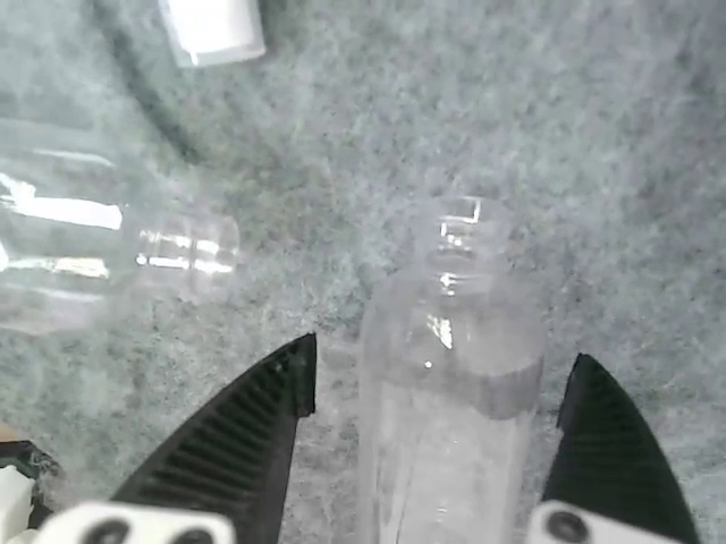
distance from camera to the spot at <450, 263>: 132 millimeters
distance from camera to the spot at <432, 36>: 110 millimeters
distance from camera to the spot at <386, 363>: 144 millimeters
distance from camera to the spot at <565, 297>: 135 millimeters
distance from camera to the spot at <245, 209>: 127 millimeters
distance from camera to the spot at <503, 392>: 143 millimeters
